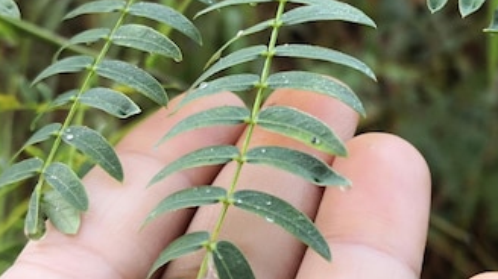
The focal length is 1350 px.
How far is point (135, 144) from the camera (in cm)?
27.4
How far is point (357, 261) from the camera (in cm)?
25.7
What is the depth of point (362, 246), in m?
0.26
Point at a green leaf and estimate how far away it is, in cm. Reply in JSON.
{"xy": [283, 217], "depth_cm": 22.7}
